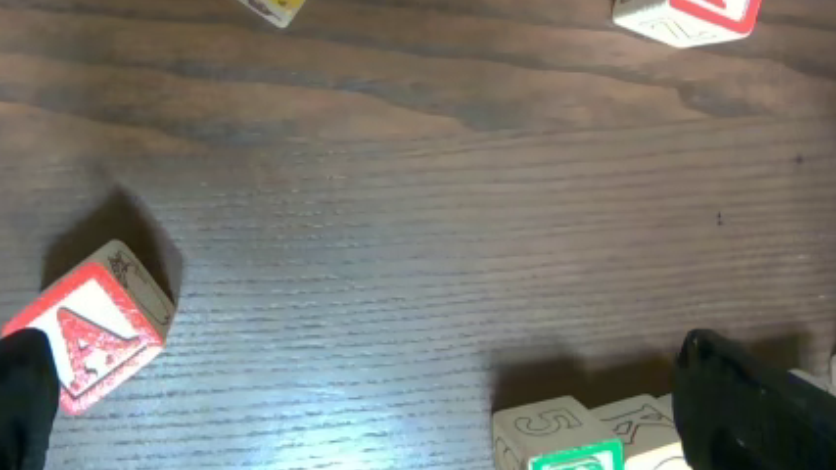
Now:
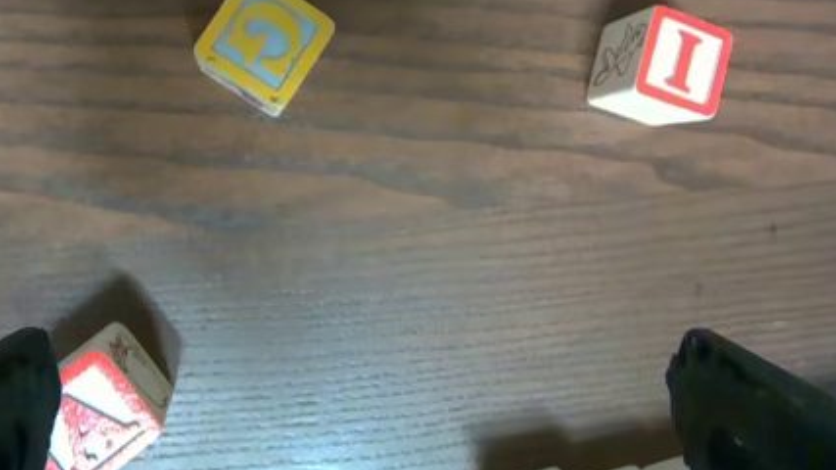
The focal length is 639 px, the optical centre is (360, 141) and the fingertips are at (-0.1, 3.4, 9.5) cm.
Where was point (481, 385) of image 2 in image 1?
[492, 312]
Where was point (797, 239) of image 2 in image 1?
[824, 172]
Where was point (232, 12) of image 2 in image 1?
out of view
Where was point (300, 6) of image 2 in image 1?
out of view
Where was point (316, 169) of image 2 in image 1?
[325, 84]
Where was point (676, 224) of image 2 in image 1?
[699, 152]
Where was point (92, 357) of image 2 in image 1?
[91, 270]
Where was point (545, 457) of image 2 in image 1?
[558, 384]
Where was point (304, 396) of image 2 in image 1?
[310, 319]
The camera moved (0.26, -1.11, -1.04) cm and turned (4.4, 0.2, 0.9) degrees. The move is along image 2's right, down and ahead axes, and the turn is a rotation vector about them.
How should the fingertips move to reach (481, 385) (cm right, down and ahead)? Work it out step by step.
Same point in image 1: (492, 312)
Lens distortion: small
With the camera's turn undone = (492, 312) rotated by (-4.4, -0.2, -0.9) degrees = (496, 363)
Shift in y = 363 − 385 = -22 px
Pixels from centre = 363 − 141 = 222 px
Depth = (focal length × move down − pixels from centre × move ahead) / shift = (639 × (-1.11) − 222 × (-1.04)) / (-22) = (-709.29 − (-230.88)) / (-22) = -478.41 / (-22) = 21.7 cm
Right of the camera = (x − centre x) × depth / focal length = (481 − 360) × 21.7 / 639 = 4.1 cm
Down from the camera = (y − centre y) × depth / focal length = (385 − 141) × 21.7 / 639 = 8.3 cm
From the fingertips = (right, down, depth) − fingertips = (4.1, 8.3, 21.7) − (-0.1, 3.4, 9.5) = (4.2, 4.9, 12.2) cm
Between the fingers? no
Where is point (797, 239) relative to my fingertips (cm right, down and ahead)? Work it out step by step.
Same point in image 1: (824, 172)
Lens distortion: small
With the camera's turn undone = (824, 172) rotated by (-4.4, -0.2, -0.9) degrees = (824, 214)
Shift in x = 824 − 797 = 27 px
Pixels from centre = 824 − 360 = 464 px
Depth = (focal length × move right − pixels from centre × move ahead) / shift = (639 × 0.26 − 464 × (-1.04)) / 27 = (166.14 − (-482.56)) / 27 = 648.7 / 27 = 24.0 cm
Right of the camera ≈ 16.6 cm
Down from the camera ≈ 3.7 cm
From the fingertips = (right, down, depth) − fingertips = (16.6, 3.7, 24.0) − (-0.1, 3.4, 9.5) = (16.7, 0.3, 14.5) cm
Between the fingers? no
